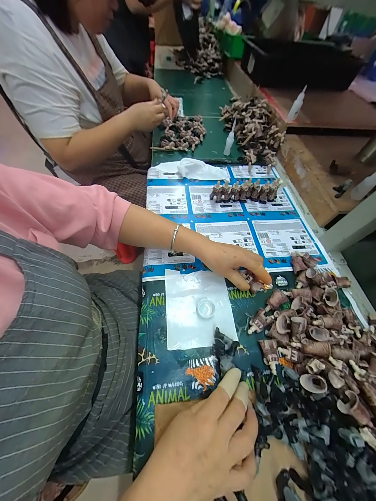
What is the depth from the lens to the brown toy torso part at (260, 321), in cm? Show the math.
Edge pixels: (265, 312), (247, 333)
Physical span parallel to the image plane ≈ 5.0 cm
Span in pixels = √((265 - 247)² + (333 - 312)²) = 28 px
Focal length ≈ 180 px
Depth = focal length · physical span / span in pixels = 180 · 5.0 / 28 = 32.1 cm
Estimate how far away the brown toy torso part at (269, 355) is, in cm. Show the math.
Edge pixels: (266, 339), (276, 375)
Physical span parallel to the image plane ≈ 6.0 cm
Span in pixels = √((276 - 266)² + (375 - 339)²) = 37 px
Depth = focal length · physical span / span in pixels = 180 · 6.0 / 37 = 29.2 cm
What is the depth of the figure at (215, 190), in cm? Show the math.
Edge pixels: (219, 180), (212, 200)
Physical span parallel to the image plane ≈ 5.4 cm
Span in pixels = √((219 - 212)² + (200 - 180)²) = 21 px
Depth = focal length · physical span / span in pixels = 180 · 5.4 / 21 = 46.3 cm
